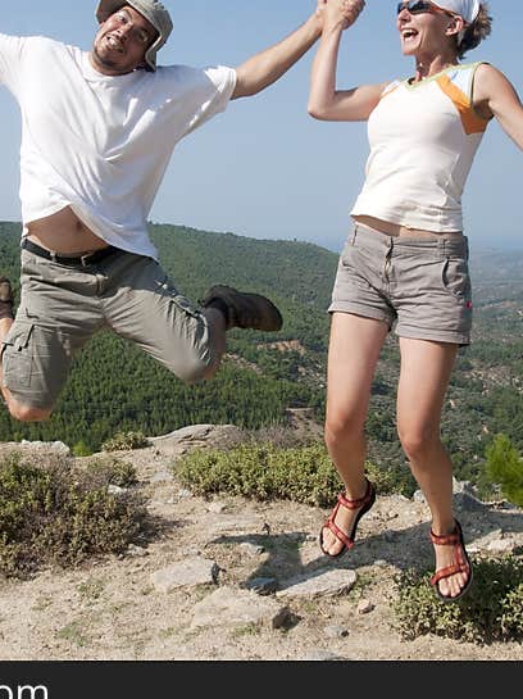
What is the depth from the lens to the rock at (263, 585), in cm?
466.8
